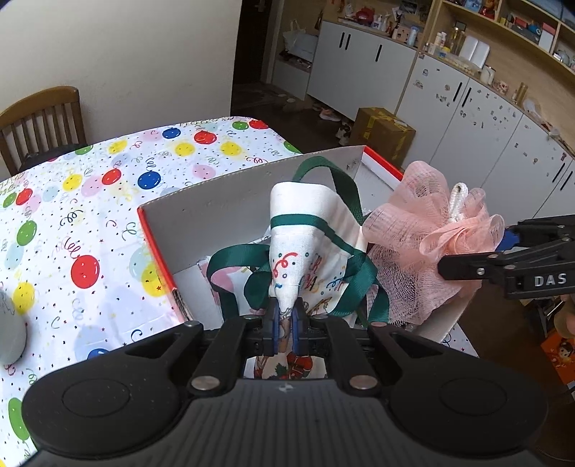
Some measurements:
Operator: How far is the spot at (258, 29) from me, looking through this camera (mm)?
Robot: 2230 mm
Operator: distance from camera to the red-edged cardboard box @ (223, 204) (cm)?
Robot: 26 cm
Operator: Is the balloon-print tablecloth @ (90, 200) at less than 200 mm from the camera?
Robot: no
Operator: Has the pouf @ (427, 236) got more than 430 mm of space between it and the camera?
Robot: no
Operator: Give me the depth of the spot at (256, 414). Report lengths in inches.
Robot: 2 in
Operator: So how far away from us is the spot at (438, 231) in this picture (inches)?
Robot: 7 in
